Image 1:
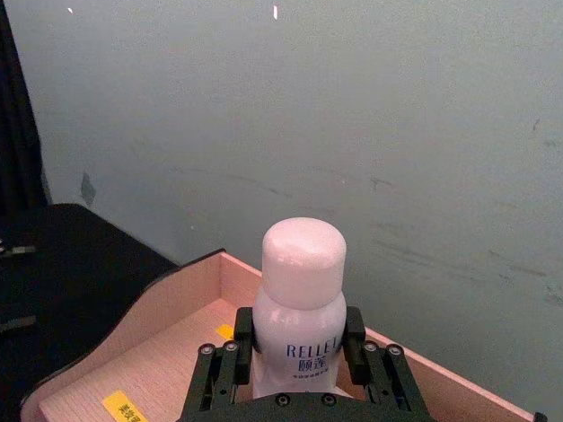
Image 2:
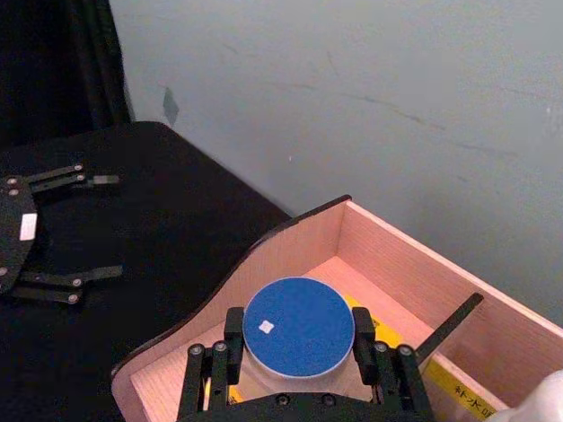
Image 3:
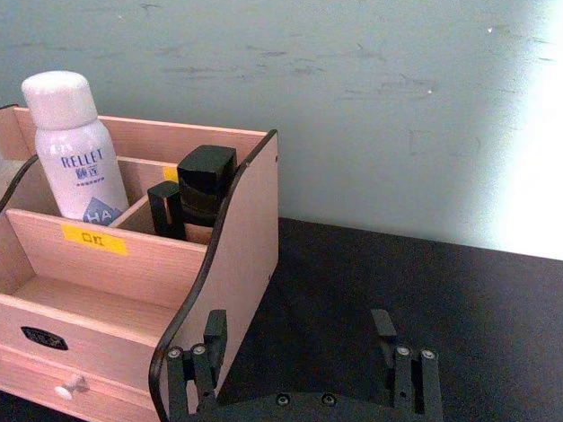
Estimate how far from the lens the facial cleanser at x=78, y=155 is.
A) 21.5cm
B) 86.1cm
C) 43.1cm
A
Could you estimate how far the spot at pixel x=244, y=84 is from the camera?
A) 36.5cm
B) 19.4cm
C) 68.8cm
A
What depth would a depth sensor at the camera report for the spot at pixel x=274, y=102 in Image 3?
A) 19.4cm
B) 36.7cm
B
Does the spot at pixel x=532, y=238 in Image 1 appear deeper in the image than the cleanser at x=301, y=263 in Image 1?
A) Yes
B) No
A
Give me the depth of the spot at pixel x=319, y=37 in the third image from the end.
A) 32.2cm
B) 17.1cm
A
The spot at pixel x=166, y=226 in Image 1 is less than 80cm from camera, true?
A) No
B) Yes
B
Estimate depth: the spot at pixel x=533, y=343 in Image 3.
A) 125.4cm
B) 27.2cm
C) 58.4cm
B
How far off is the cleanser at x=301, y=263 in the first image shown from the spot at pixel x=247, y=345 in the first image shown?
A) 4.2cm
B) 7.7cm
A
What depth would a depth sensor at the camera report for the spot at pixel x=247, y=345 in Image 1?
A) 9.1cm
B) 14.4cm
B
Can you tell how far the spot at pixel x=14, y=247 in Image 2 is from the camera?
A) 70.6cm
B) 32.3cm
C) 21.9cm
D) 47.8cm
C
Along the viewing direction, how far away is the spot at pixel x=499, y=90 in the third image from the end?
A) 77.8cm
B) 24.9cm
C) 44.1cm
B
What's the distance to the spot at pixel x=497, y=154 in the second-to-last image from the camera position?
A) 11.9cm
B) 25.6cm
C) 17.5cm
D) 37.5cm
B
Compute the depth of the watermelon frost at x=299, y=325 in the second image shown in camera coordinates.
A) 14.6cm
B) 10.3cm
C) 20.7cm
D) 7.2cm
A
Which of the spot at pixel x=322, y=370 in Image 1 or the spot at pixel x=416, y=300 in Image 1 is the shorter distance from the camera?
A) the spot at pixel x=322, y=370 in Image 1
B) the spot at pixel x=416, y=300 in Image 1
A
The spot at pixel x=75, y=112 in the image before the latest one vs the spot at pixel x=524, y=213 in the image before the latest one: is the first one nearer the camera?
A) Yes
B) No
B
